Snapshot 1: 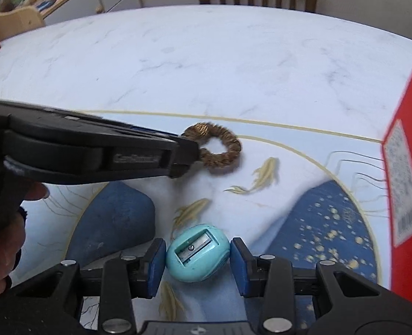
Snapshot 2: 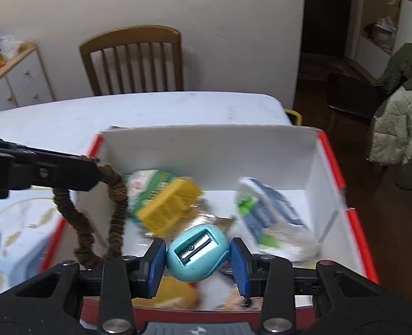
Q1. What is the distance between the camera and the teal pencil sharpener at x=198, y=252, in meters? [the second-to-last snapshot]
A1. 0.130 meters.

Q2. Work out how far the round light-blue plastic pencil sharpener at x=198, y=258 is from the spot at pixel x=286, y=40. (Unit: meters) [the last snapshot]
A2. 1.267 meters.

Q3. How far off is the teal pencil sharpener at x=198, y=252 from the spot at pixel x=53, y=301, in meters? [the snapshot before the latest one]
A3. 0.081 meters.

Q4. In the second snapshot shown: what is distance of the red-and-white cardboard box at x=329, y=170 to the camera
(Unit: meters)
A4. 0.278 meters.

